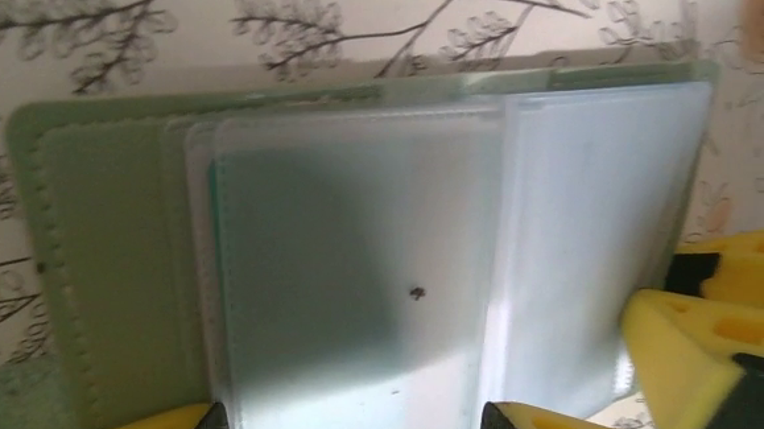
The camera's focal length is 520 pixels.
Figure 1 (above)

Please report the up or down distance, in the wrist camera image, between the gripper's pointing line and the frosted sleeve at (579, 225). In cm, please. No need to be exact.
up 2
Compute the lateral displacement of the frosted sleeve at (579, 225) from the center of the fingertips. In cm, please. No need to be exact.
right 5
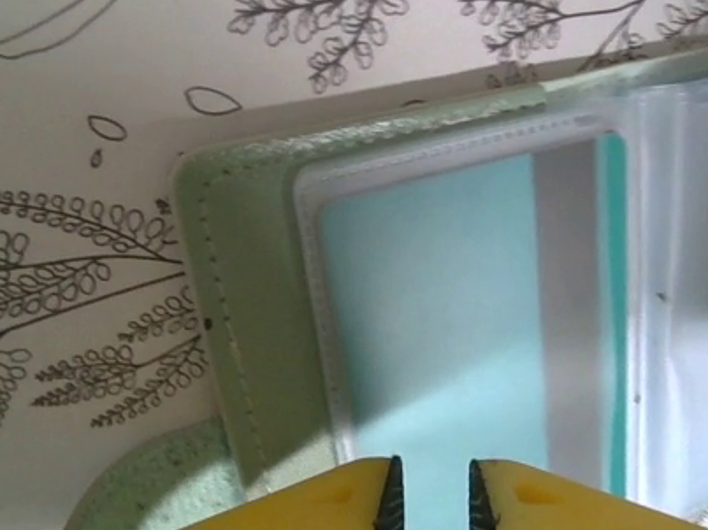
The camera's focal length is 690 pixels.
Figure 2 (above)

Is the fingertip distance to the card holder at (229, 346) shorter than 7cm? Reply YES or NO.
YES
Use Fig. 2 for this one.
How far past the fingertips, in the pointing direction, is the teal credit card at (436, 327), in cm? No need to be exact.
2
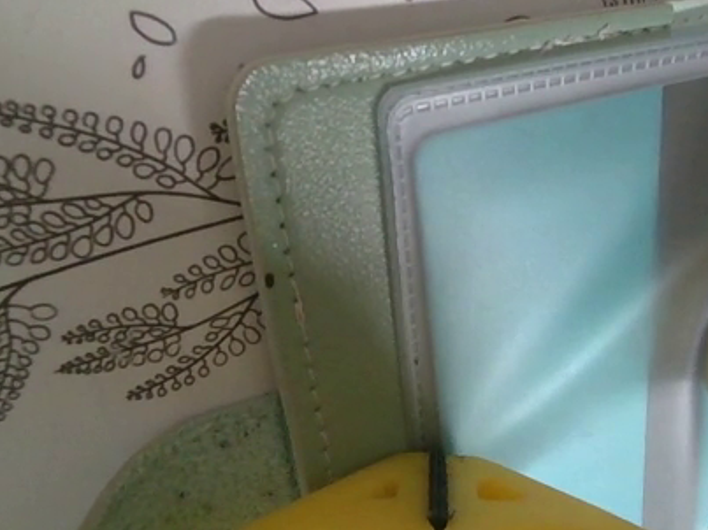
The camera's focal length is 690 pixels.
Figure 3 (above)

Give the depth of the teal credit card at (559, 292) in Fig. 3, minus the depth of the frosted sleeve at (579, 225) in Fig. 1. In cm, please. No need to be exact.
-3
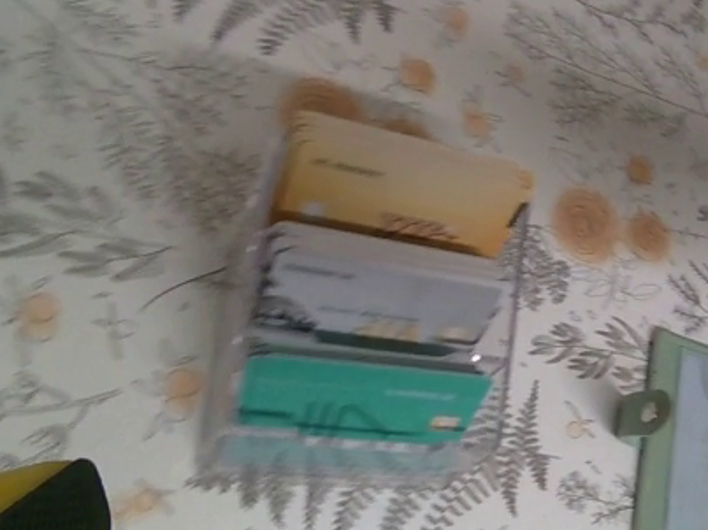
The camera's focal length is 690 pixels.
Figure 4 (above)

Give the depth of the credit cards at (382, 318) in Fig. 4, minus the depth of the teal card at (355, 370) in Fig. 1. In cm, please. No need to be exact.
15
